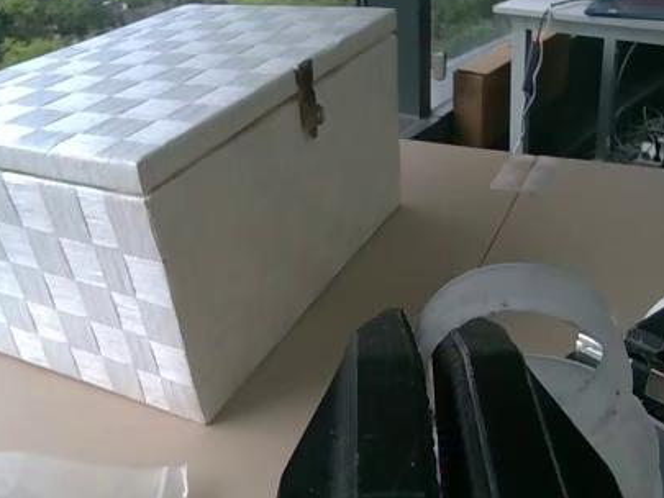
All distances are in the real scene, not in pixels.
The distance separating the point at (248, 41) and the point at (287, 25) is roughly 44 mm.
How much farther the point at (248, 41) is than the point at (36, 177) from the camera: 119 mm.
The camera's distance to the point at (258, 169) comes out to 384 mm.
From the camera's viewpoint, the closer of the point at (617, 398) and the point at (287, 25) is the point at (617, 398).
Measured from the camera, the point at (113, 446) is 377 mm away.
